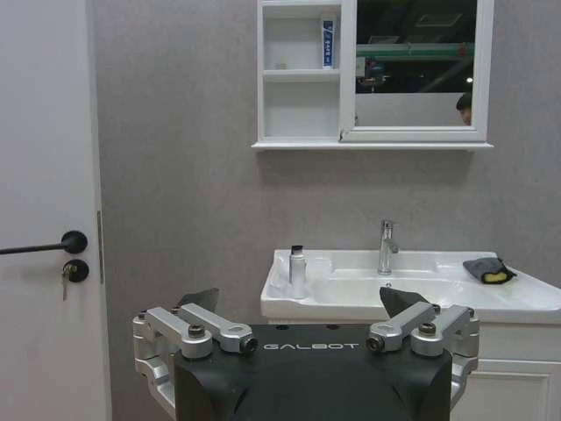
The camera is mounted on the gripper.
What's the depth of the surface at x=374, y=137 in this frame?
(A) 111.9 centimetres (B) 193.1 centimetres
A
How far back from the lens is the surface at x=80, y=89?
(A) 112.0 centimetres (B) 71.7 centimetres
B
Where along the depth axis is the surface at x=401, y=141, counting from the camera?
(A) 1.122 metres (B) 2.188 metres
A
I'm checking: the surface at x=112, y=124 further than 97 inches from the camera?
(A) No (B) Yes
A
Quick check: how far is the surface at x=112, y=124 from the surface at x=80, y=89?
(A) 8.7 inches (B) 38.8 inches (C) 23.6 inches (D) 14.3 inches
C
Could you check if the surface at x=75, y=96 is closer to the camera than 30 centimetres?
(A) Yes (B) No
B
